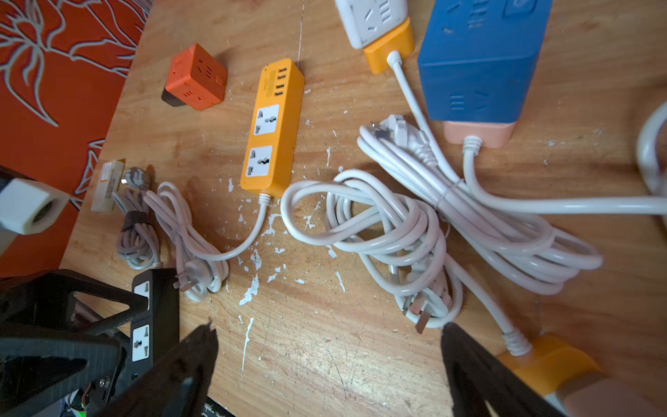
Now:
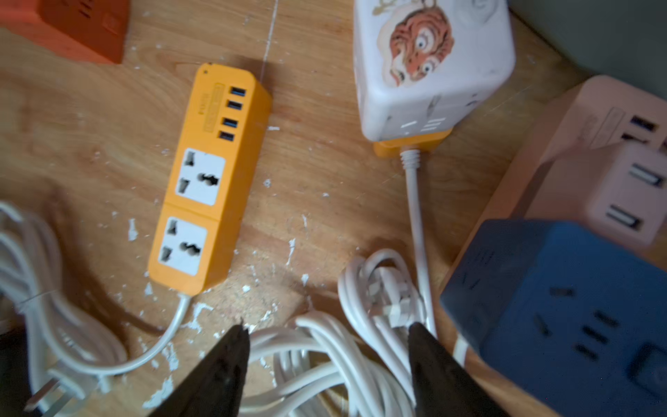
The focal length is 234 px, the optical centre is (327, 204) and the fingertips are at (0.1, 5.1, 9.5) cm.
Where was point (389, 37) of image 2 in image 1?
out of view
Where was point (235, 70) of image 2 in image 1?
[280, 60]
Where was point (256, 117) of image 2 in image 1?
[294, 81]
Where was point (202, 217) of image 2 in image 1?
[269, 140]
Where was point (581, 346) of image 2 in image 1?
[472, 23]
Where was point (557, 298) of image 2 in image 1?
[451, 12]
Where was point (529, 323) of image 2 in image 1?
[440, 32]
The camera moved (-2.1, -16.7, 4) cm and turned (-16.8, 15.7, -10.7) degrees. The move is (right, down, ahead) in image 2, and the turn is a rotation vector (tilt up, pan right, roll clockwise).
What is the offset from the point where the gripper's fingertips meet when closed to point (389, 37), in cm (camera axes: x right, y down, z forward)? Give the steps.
Match in image 1: out of view, so can't triangulate
Depth by eye ≈ 9.2 cm
Right of the camera ≈ 2.5 cm
Down from the camera ≈ -6.1 cm
From the fingertips = (right, down, depth) - fingertips = (2.5, -6.1, 9.2) - (0.1, 5.1, 9.5) = (2.4, -11.2, -0.3) cm
Between the fingers? no
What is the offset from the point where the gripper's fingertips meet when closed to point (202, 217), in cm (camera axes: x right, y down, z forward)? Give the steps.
Match in image 1: (269, 140)
Lens distortion: small
Corrected for the turn = (269, 140) rotated by (16.8, -15.7, 10.7) degrees = (203, 23)
Disparity in y = 23 - 217 = -194 px
Pixels from centre = 23 - 204 = -181 px
Depth = (focal length * move down - pixels from centre * move ahead) / disparity = (234 * (-16.7) - (-181) * 4) / (-194) = (-3907.8 - (-724)) / (-194) = -3183.8 / (-194) = 16.4 cm
Right of the camera = (x - centre x) * depth / focal length = (202 - 327) * 16.4 / 234 = -8.8 cm
Down from the camera = (y - centre y) * depth / focal length = (217 - 204) * 16.4 / 234 = 0.9 cm
From the fingertips = (right, down, depth) - fingertips = (-8.8, 0.9, 16.4) - (0.1, 5.1, 9.5) = (-8.9, -4.2, 6.9) cm
Between the fingers? no
